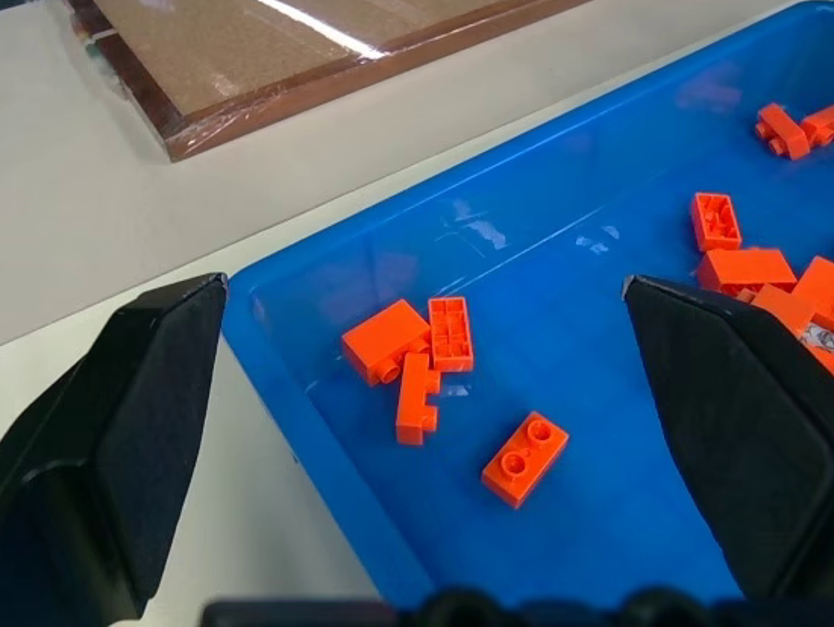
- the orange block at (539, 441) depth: 193 millimetres
